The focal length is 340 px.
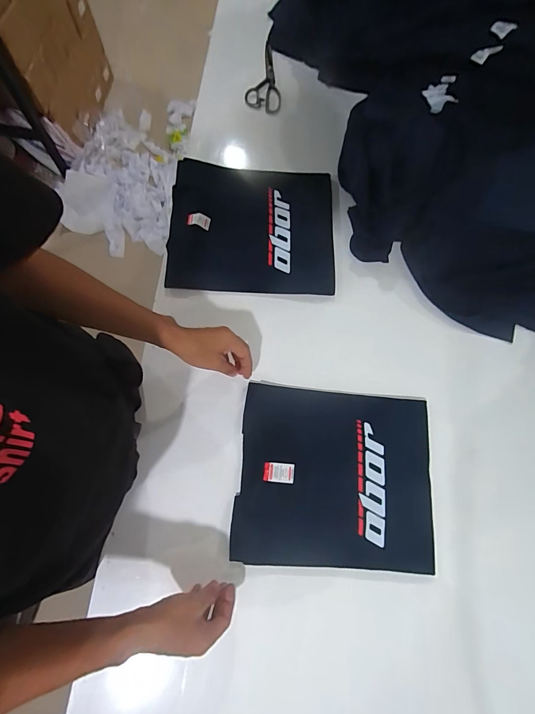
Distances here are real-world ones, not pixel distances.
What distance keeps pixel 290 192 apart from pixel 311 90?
1.329 feet

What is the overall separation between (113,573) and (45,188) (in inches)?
21.67

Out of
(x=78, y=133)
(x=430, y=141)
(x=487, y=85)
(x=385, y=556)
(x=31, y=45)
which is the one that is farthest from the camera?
(x=78, y=133)

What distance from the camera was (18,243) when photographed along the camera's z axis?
1.269ft

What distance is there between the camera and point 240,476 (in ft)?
1.935

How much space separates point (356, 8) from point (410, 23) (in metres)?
0.108

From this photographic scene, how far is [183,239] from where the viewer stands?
2.240 ft

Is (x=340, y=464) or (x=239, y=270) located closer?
(x=340, y=464)

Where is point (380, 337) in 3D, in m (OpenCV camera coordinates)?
(0.223, -0.039, 0.680)

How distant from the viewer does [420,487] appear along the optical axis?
0.590 meters

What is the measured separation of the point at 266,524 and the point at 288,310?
388 millimetres

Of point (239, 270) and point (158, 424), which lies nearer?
point (158, 424)

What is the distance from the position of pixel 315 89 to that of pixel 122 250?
3.742 feet

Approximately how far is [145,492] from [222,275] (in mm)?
422

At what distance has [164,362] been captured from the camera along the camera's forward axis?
62.5 centimetres

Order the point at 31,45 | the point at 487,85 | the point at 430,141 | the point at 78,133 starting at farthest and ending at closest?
the point at 78,133 > the point at 31,45 > the point at 487,85 > the point at 430,141

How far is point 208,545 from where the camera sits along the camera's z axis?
563mm

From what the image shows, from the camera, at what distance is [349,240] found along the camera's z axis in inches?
28.04

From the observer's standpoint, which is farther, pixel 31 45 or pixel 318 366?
pixel 31 45

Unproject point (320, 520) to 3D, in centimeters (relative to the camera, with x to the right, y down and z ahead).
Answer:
(8.8, 27.0, 56.8)

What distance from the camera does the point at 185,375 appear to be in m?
0.629

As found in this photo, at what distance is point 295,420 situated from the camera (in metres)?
0.630

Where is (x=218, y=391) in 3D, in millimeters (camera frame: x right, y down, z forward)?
(-90, 63, 628)
